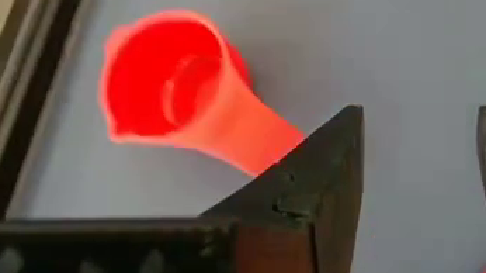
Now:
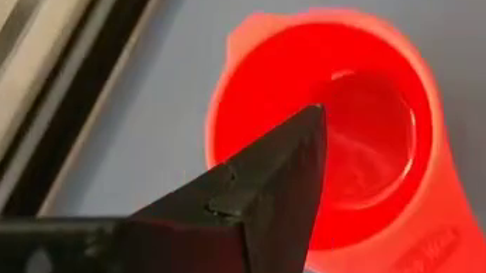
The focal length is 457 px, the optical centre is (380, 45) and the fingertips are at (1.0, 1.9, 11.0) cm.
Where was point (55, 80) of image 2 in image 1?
[9, 108]
